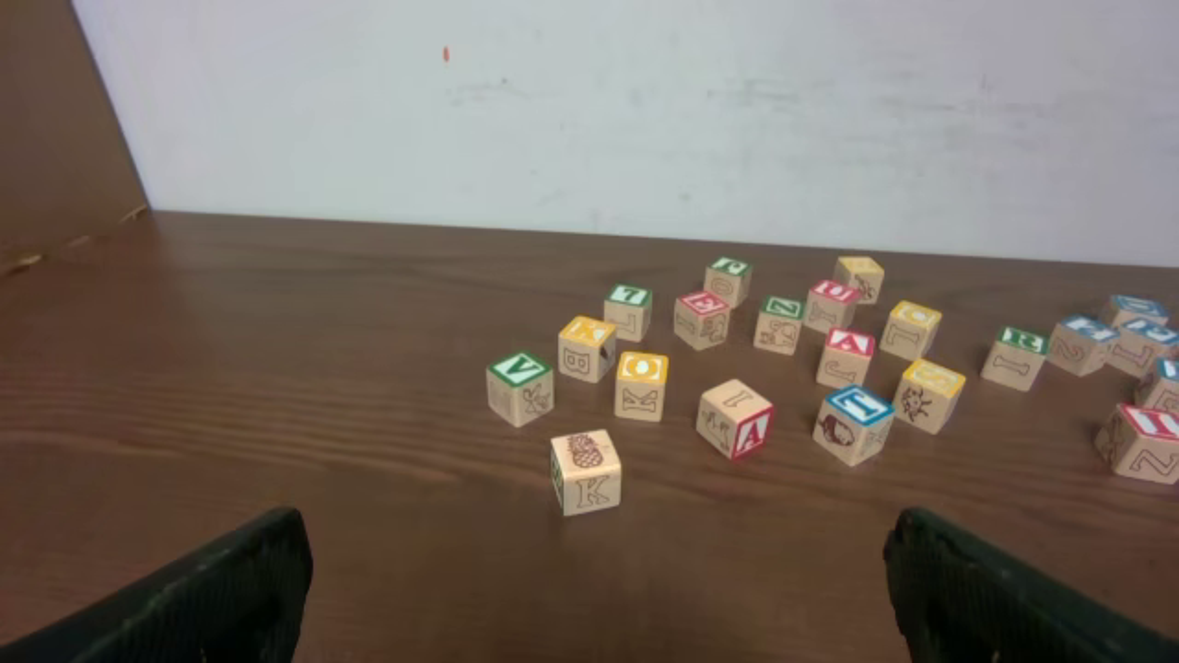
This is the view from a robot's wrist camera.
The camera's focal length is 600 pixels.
1. To bring the yellow-faced cube at (x=640, y=385) to the red-faced cube at (x=850, y=348), is the motion to the right or to the left in the image?
right
2. Is the yellow-faced cube at (x=640, y=385) too big across to fit between gripper fingers set to 0.04m? (yes/no)
No.
